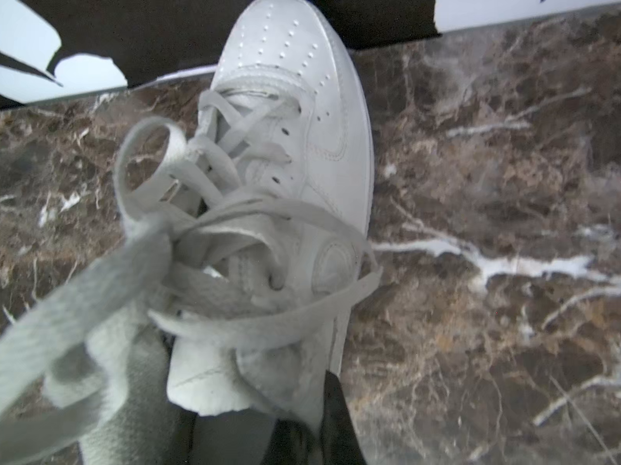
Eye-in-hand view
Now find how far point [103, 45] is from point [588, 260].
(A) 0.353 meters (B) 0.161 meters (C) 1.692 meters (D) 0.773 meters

(A)

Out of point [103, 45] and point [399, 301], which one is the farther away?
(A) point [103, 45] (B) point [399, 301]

(A)

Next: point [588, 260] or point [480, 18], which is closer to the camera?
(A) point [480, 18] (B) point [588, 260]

(B)

